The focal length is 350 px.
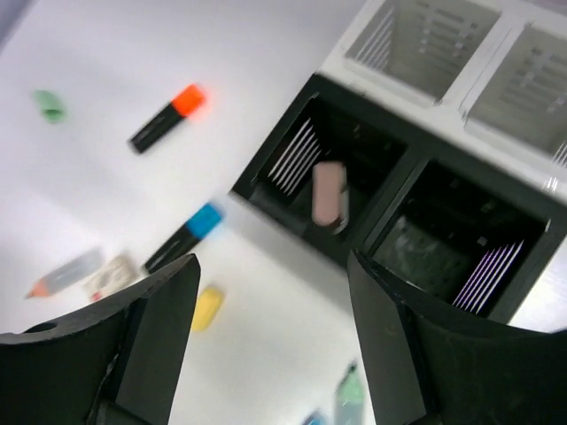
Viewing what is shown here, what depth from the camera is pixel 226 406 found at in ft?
1.123

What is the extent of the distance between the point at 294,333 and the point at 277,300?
0.035 metres

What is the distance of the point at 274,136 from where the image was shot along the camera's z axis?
0.243 meters

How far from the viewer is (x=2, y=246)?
43.9cm

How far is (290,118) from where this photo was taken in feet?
0.796

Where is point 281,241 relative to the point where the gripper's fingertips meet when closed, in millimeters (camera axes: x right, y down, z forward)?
(1, 8, 211)

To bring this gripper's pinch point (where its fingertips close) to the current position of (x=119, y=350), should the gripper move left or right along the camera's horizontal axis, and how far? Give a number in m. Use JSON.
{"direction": "left", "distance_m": 0.032}

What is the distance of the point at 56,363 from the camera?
0.056 metres

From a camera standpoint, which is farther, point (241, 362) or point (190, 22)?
point (190, 22)

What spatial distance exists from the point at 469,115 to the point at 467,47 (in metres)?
0.086

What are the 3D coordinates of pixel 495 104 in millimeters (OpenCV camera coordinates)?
(179, -94, 294)

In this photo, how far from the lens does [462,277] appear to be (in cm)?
30.1

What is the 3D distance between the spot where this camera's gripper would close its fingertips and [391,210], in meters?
0.100

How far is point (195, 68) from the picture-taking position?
0.423 meters

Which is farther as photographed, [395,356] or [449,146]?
[449,146]

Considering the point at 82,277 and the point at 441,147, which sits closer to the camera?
the point at 441,147

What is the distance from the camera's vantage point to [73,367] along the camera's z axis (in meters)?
0.061

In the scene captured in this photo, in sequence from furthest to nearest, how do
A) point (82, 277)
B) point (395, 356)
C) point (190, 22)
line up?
point (190, 22) → point (82, 277) → point (395, 356)

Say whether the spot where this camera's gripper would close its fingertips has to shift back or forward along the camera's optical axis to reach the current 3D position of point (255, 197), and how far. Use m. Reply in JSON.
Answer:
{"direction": "forward", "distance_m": 0.088}

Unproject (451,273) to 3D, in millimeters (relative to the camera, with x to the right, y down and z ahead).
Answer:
(145, 51, 304)

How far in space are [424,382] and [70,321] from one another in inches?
3.04

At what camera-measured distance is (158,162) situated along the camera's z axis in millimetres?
410

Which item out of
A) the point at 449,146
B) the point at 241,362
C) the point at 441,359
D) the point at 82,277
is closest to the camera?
the point at 441,359

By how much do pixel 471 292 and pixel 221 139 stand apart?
0.951 feet

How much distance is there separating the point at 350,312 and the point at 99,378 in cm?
28.8

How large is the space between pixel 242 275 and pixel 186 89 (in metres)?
0.220

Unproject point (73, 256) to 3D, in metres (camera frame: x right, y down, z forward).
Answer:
(-0.251, 0.049, 0.412)
